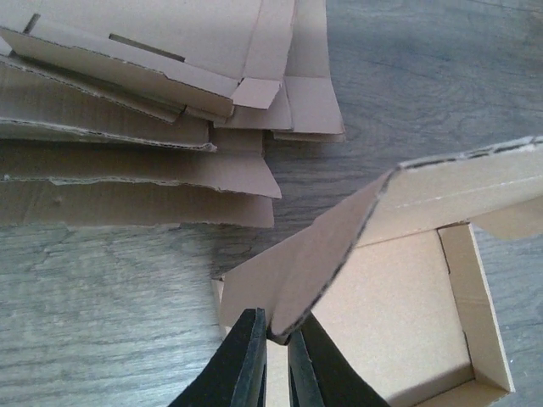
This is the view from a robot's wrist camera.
what depth is the surface at x=319, y=103 at
Measure in inches. Use a full sentence.

The estimated depth of the surface at x=319, y=103 from the camera is 9.9 inches.

What's the as-the-crow-flies distance from the surface at x=186, y=353 to the surface at x=319, y=103 in inches? Use a full sentence.

distance from the surface at x=186, y=353 to the surface at x=319, y=103 is roughly 7.8 inches

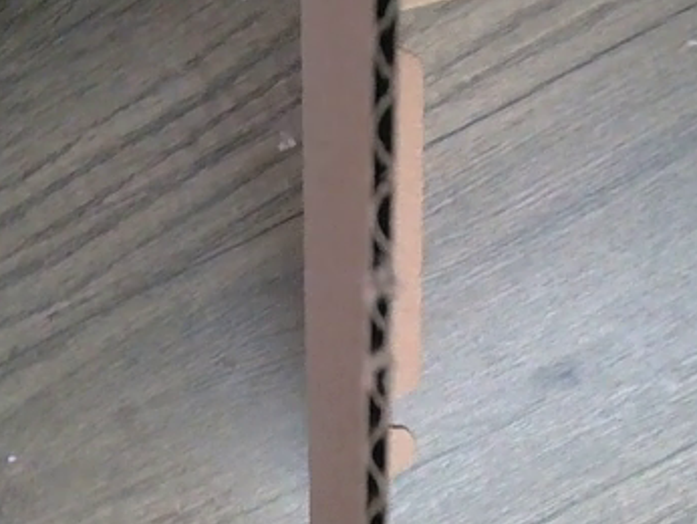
what depth is the surface at x=446, y=387 at
Measure in inches. Use a full sentence.

The estimated depth of the surface at x=446, y=387 from the camera is 10.7 inches.

What's the as-the-crow-flies distance from the surface at x=458, y=299 to the surface at x=476, y=492 in inches? Use a full sentence.

distance from the surface at x=458, y=299 to the surface at x=476, y=492 is roughly 2.8 inches

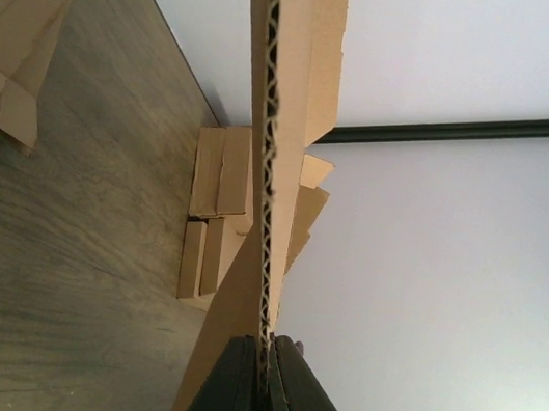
what depth is the surface at x=197, y=322 at
Measure in inches. Use a full sentence.

The estimated depth of the surface at x=197, y=322 from the camera is 30.0 inches.

What's the as-the-crow-flies distance from the surface at x=243, y=404 to the surface at x=129, y=358 in inches? Use a full sentence.

distance from the surface at x=243, y=404 to the surface at x=129, y=358 is roughly 19.9 inches

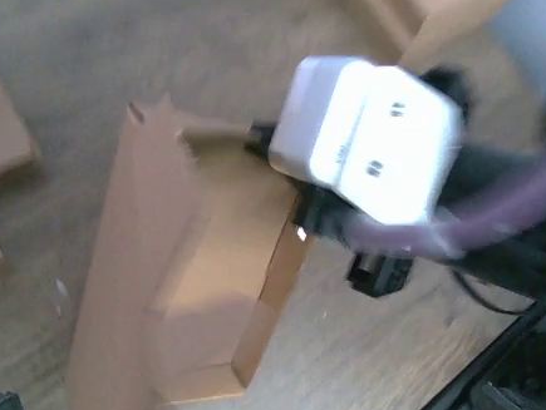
what depth is the surface at x=299, y=10 at
Measure in inches. Use a full sentence.

The estimated depth of the surface at x=299, y=10 from the camera is 22.6 inches.

What's the as-the-crow-flies distance from the surface at x=417, y=13 to the surface at x=299, y=10 in inches? Use a full sentence.

distance from the surface at x=417, y=13 to the surface at x=299, y=10 is roughly 5.0 inches

